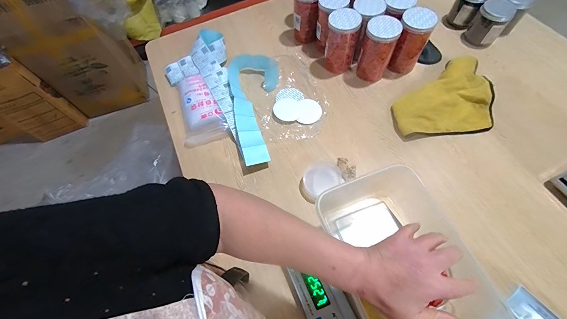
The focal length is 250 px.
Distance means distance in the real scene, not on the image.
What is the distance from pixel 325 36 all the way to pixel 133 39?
163.6cm

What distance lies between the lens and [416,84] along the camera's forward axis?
72.9cm

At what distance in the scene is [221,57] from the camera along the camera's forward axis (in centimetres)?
77.8

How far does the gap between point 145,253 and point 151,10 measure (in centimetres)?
190.9

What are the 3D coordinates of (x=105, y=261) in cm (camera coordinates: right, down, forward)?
(-12.5, 7.1, 17.7)

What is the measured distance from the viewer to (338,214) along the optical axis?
50.4 centimetres

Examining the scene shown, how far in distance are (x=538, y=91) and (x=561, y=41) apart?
21.7 centimetres

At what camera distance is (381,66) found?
2.298ft

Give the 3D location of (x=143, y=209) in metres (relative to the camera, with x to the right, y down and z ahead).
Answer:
(-0.131, 0.047, 0.235)

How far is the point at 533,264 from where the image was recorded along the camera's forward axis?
0.51 meters

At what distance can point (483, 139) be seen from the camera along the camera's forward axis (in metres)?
0.63

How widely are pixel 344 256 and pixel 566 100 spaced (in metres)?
0.80

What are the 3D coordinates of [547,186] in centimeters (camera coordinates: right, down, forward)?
(59.5, 6.1, 56.8)

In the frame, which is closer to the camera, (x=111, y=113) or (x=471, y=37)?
(x=471, y=37)

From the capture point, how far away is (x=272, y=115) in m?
0.70

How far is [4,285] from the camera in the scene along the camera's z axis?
128 mm

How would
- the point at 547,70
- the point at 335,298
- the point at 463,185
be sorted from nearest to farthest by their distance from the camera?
the point at 335,298 < the point at 463,185 < the point at 547,70

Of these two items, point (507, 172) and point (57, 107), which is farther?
point (57, 107)

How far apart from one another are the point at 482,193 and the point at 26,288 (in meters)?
0.75

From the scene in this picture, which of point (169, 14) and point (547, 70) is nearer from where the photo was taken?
point (547, 70)

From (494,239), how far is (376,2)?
2.051ft

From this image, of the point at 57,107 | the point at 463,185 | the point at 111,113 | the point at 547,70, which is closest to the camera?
the point at 463,185

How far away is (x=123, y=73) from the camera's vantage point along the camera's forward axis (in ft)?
5.26
